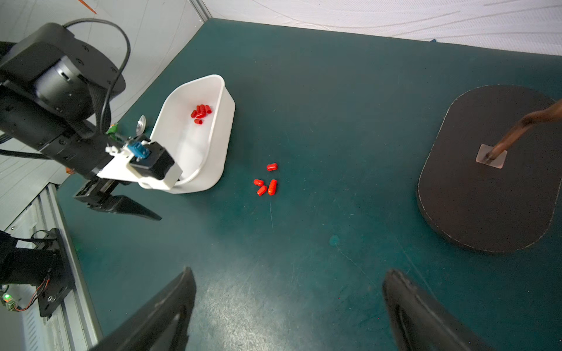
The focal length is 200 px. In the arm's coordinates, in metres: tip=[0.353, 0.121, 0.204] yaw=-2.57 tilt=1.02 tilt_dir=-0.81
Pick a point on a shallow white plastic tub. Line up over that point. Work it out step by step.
Shallow white plastic tub: at (196, 144)
Going straight down, the gripper lands at: (329, 291)
Error right in the picture ~ -0.283 m
Error up in the picture ~ 0.283 m
Picture right, in the arm's axes = (cos(yaw), sin(yaw)) = (cos(-2.57), sin(-2.57)) = (-0.841, -0.541)
Picture up, in the arm's axes = (-sin(yaw), cos(yaw)) = (0.541, -0.841)
Move = error right * picture right + error up * picture up = -0.283 * (-0.841, -0.541) + 0.283 * (0.541, -0.841) = (0.391, -0.085) m
Target = tip + move = (0.353, 0.121) + (0.391, -0.085) = (0.744, 0.036) m
Length of the move = sqrt(0.391**2 + (-0.085)**2) = 0.400 m
Lined up already (within 0.02 m)? 0.400 >= 0.02, so no
